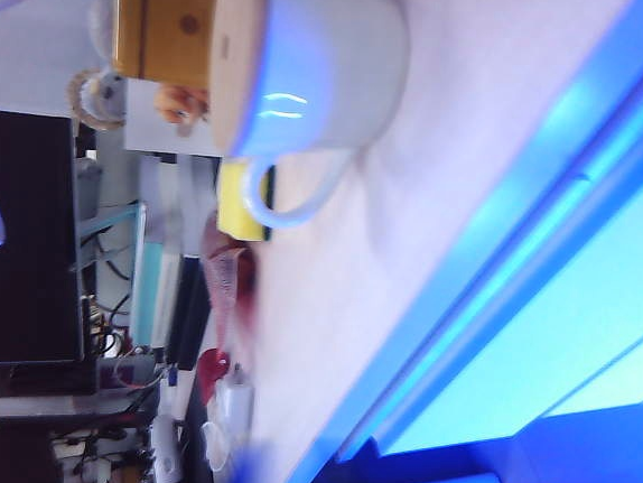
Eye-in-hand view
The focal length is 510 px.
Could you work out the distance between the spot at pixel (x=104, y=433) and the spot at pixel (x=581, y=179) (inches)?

Roughly 55 inches

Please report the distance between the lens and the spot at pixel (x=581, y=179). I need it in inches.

Roughly 7 inches

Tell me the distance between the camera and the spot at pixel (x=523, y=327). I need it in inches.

Roughly 11 inches

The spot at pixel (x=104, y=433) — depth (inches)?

Roughly 52 inches

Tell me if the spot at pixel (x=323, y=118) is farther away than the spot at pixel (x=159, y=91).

No

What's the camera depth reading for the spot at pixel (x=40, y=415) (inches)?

Roughly 50 inches

